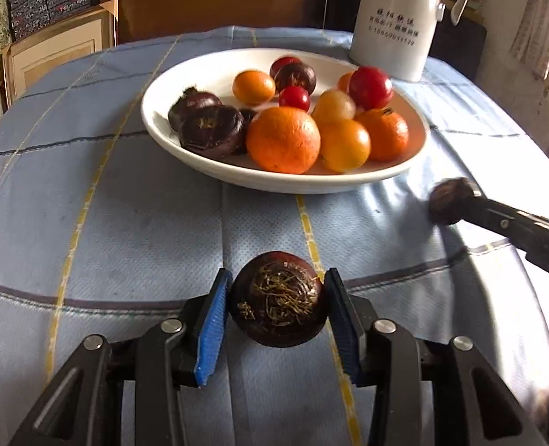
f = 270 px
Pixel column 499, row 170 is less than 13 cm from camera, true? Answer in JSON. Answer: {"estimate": false}
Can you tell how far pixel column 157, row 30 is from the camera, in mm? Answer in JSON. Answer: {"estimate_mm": 813}
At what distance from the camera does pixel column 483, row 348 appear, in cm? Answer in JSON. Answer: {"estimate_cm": 11.8}
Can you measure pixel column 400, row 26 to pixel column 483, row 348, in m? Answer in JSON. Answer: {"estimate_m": 0.428}
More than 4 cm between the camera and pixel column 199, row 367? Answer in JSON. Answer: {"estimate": true}
